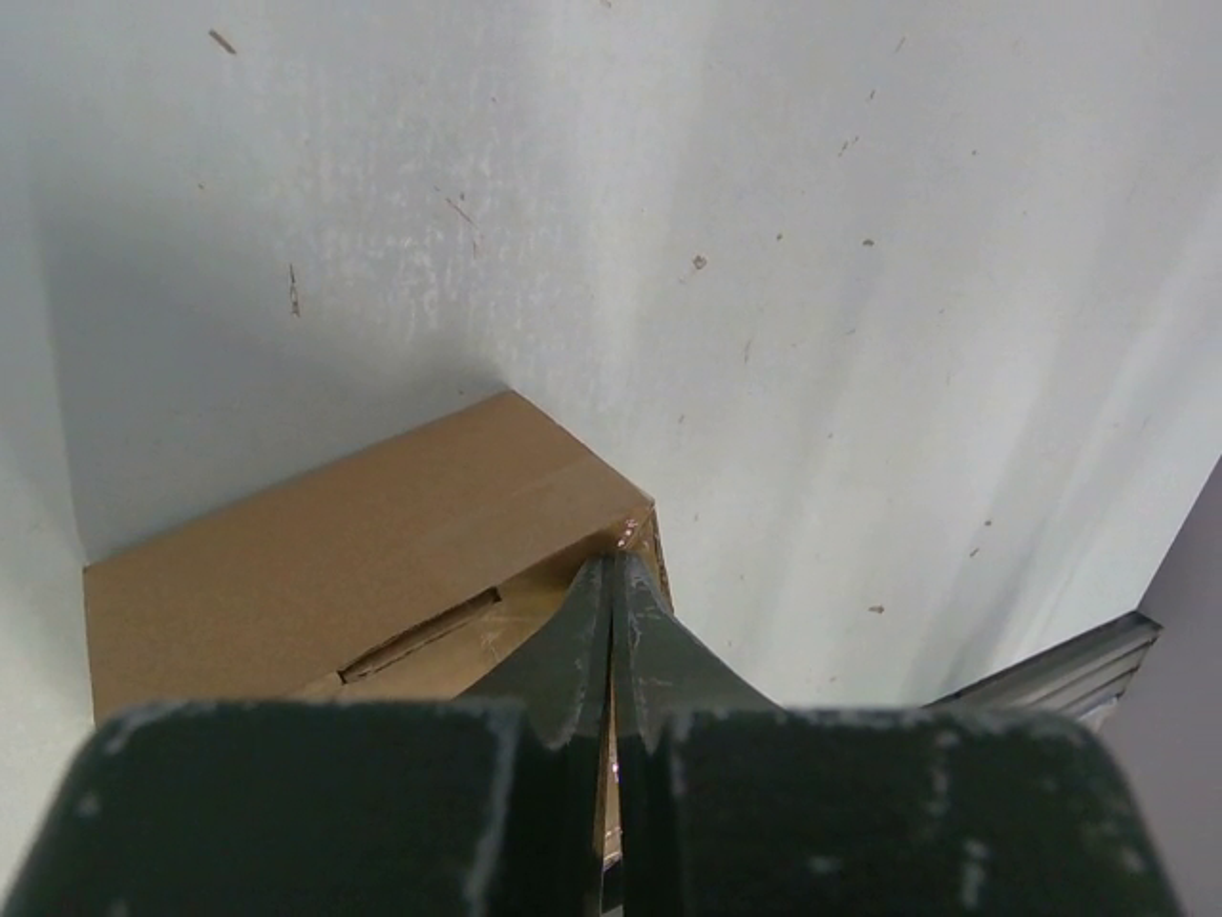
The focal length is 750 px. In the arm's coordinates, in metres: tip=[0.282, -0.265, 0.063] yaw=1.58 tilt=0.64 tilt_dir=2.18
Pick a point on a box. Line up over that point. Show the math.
Box: pixel (392, 572)
Going straight down, the gripper lands at: (488, 433)
Gap right in the picture ~ -0.040 m
Gap up in the picture ~ 0.002 m
Picture right, in the arm's axes = (cos(yaw), sin(yaw)) = (cos(1.58), sin(1.58)) = (-0.009, 1.000)
Picture up, in the arm's axes = (-sin(yaw), cos(yaw)) = (-1.000, -0.009)
Move = gap right * picture right + gap up * picture up = -0.040 * (-0.009, 1.000) + 0.002 * (-1.000, -0.009) = (-0.002, -0.040) m
New position = tip + move = (0.282, -0.265) + (-0.002, -0.040) = (0.280, -0.305) m
Distance to move = sqrt((-0.002)**2 + (-0.040)**2) = 0.040 m
Lined up to begin with (within 0.02 m)? 0.040 >= 0.02, so no
